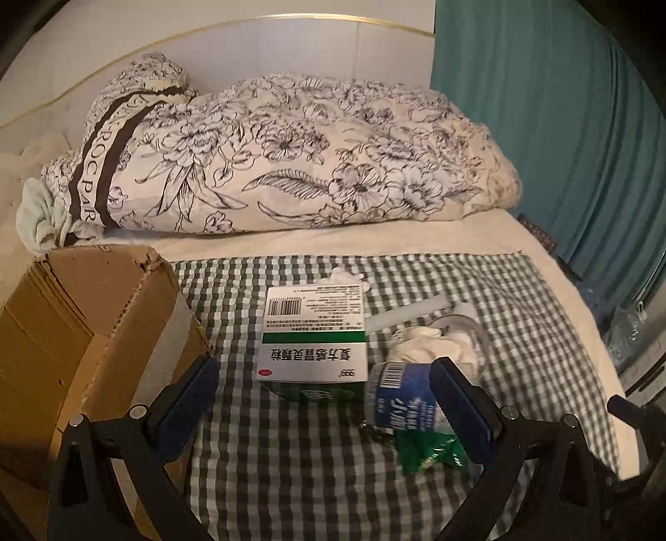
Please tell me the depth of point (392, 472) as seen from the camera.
About 7.0 inches.
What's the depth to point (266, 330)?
Estimated at 7.2 inches.
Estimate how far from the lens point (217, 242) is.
About 16.5 inches.
